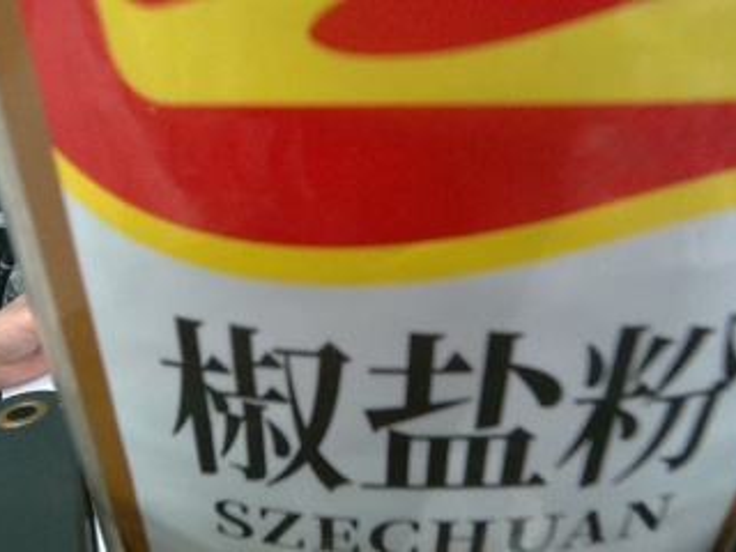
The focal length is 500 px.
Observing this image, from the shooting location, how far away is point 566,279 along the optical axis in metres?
0.045

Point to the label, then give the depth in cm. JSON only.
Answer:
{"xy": [440, 346], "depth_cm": 4.7}

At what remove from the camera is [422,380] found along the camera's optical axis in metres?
0.048

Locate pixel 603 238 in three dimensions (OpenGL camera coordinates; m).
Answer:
(0.020, 0.003, -0.045)

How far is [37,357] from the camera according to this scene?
1.391 feet

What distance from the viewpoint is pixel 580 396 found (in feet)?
0.165

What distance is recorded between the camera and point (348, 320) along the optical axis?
46 millimetres

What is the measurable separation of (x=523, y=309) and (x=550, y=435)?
0.049 feet

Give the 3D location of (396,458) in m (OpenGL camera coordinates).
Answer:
(0.003, -0.019, -0.052)

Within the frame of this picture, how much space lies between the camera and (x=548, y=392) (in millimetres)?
50

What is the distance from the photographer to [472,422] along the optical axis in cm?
5.0

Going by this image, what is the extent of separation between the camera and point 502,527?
57mm
